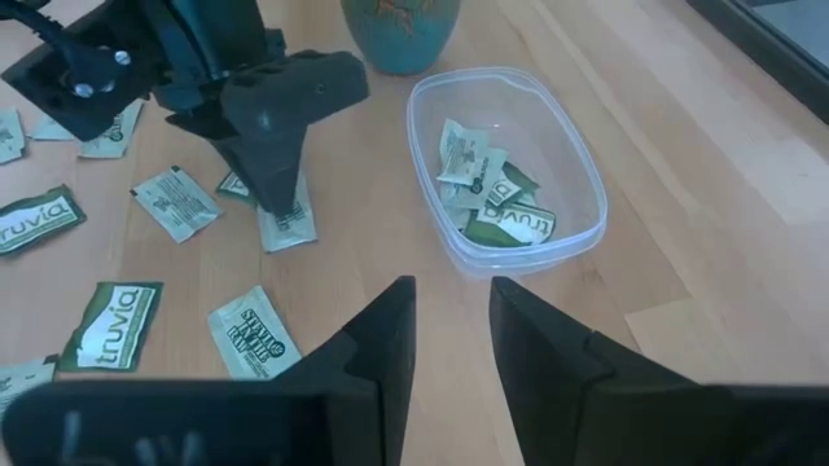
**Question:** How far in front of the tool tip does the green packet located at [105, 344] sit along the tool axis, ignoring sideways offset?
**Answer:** About 9.3 cm

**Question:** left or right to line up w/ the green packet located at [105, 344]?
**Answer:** Left

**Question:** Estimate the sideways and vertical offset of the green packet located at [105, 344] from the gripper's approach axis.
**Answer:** 17.8 cm to the left and 8.0 cm down

